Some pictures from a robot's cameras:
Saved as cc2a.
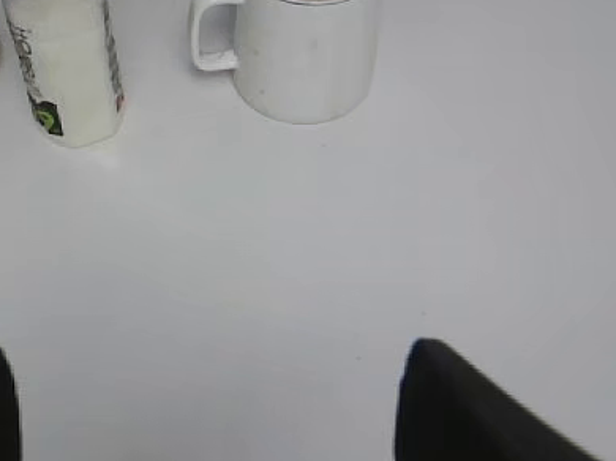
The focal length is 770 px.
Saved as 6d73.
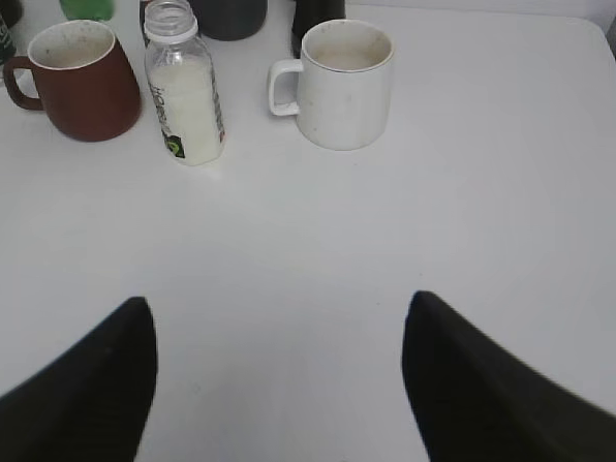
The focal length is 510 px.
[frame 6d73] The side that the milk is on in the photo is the left.
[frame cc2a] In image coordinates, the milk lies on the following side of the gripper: left.
